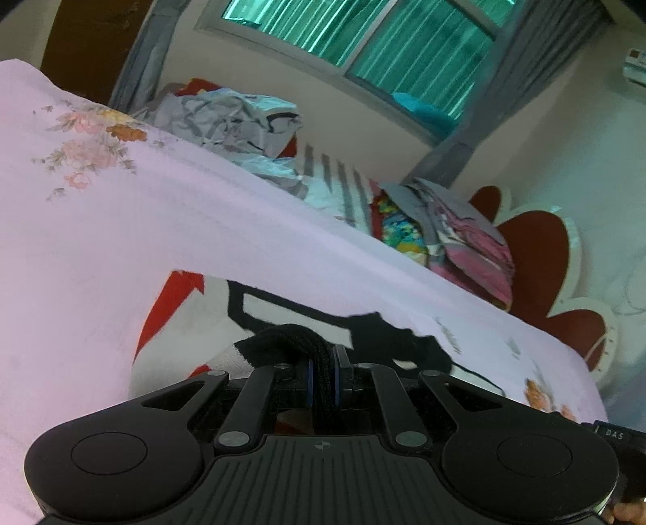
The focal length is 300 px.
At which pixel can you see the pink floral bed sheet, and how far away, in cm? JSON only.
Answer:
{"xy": [120, 225], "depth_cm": 22.4}

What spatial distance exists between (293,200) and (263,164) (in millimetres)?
654

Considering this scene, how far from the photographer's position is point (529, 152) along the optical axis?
1535 millimetres

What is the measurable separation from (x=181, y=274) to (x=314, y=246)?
19.6 cm

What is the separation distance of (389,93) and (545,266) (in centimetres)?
132.5

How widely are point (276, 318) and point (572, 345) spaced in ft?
4.175

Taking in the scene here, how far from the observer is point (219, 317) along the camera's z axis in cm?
21.6

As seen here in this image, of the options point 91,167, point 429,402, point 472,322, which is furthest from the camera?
point 472,322

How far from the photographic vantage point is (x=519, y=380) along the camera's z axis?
1.428 ft

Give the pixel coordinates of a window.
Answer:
(363, 36)

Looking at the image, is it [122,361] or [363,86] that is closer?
[122,361]

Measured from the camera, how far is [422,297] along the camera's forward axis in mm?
427

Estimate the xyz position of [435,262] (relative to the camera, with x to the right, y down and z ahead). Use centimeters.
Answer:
(38.2, -6.4, 99.4)

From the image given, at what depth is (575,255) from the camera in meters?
1.031

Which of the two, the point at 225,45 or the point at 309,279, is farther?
the point at 225,45

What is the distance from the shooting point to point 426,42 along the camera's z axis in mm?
1329

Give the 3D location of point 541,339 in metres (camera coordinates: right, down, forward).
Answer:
(0.558, 0.151, 0.618)

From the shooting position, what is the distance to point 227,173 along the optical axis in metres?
0.372

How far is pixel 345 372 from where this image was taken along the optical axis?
111 mm
